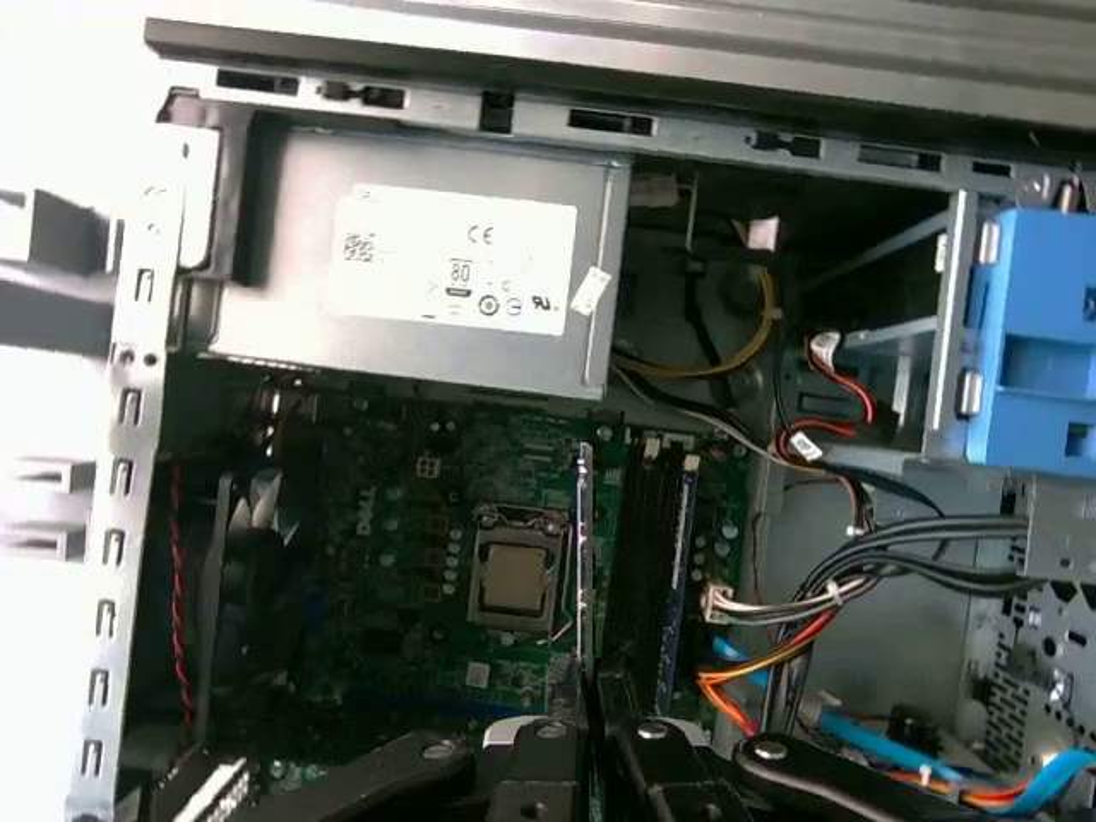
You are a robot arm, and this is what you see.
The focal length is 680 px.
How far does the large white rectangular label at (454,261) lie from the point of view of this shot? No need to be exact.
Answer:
22 centimeters
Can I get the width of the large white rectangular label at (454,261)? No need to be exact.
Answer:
4 centimeters
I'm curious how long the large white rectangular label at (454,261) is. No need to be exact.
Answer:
8 centimeters
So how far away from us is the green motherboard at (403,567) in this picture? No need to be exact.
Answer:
37 centimeters
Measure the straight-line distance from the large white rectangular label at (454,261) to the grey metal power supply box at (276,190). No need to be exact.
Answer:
6 centimeters
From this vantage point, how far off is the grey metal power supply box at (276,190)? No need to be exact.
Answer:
22 centimeters
